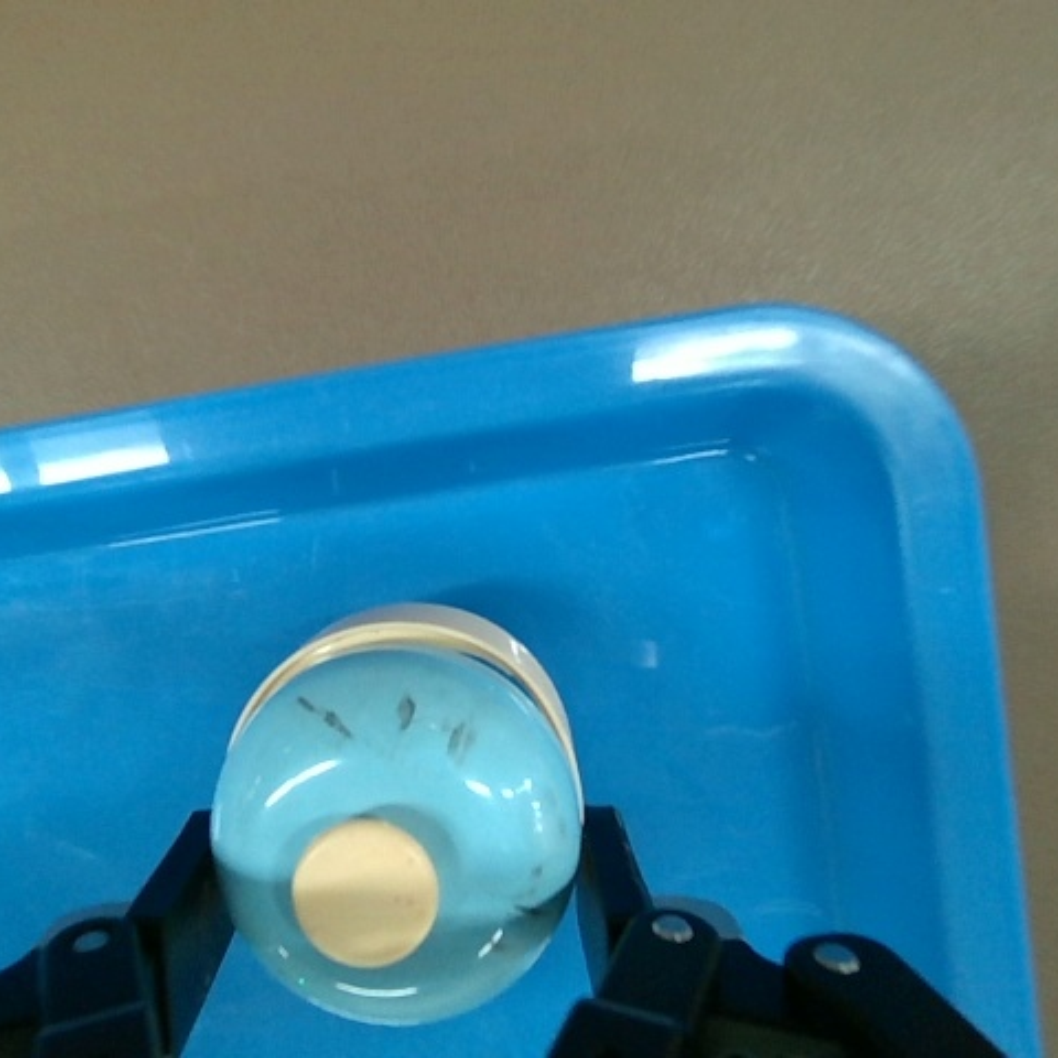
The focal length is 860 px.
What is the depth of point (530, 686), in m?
0.143
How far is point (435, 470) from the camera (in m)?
0.163
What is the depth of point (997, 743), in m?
0.144
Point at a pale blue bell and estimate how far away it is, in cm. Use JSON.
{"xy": [395, 814], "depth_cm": 11.8}
